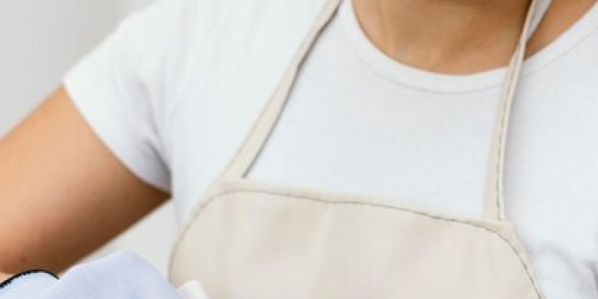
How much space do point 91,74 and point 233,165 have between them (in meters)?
0.16

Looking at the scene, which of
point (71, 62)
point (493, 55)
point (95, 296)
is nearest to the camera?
point (95, 296)

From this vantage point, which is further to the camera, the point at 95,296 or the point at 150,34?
the point at 150,34

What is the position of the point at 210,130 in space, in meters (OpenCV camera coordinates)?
(-0.07, -0.01, 1.19)

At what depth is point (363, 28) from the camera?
119cm

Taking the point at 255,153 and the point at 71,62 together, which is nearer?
the point at 255,153

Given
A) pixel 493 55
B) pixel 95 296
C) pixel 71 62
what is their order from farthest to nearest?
1. pixel 71 62
2. pixel 493 55
3. pixel 95 296

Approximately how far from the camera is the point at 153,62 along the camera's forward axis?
1.23 meters

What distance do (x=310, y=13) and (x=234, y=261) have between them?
0.22 metres

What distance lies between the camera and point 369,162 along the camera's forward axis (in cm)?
113

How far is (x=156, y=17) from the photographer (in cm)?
125

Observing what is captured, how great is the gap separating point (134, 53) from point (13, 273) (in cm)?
20

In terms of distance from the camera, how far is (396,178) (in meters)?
1.11

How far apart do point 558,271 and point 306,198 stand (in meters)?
0.19

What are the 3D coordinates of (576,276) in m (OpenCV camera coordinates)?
(0.19, 0.09, 1.05)

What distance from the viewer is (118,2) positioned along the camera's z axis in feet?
6.95

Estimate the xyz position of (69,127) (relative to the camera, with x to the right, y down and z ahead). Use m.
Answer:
(-0.18, -0.02, 1.23)

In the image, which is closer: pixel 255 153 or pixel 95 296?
pixel 95 296

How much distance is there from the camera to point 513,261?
3.44 ft

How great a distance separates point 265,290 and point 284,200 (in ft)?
0.22

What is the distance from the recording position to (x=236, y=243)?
1.14 m

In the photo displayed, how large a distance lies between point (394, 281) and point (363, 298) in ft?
0.08

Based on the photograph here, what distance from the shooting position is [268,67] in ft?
3.93
